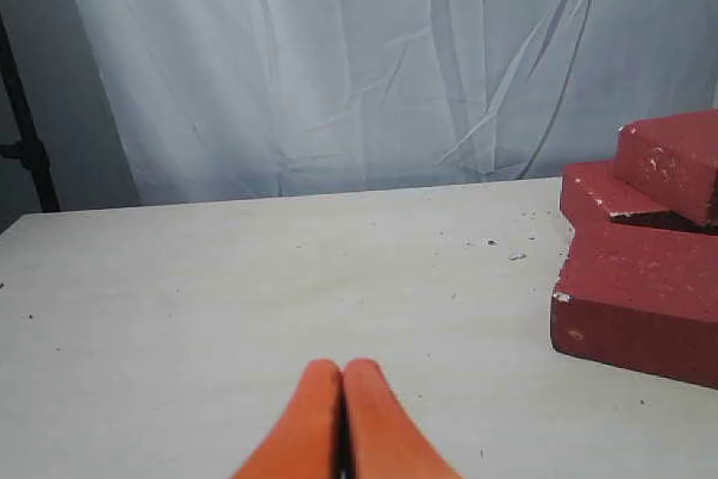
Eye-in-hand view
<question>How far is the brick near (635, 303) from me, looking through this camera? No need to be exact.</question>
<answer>38 cm</answer>
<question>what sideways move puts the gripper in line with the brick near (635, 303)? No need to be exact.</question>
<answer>right 19 cm</answer>
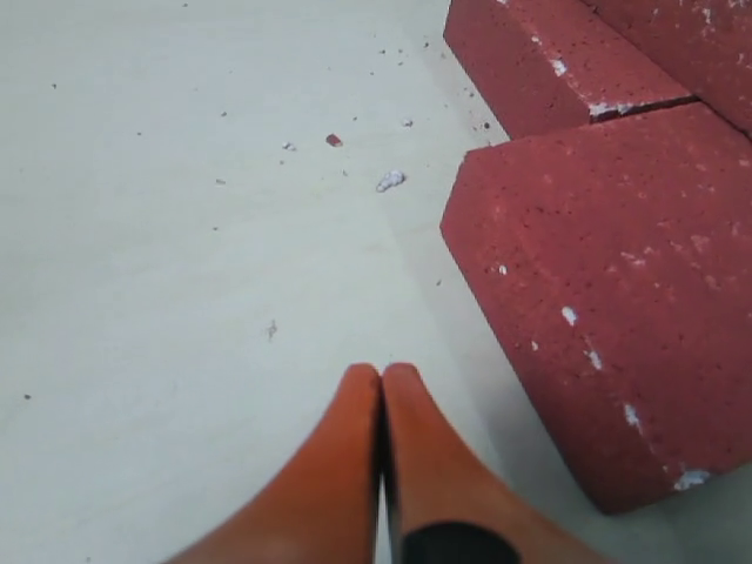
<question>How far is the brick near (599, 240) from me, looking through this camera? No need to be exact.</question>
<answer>18 cm</answer>
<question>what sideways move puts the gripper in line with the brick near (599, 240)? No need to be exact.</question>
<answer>right 7 cm</answer>
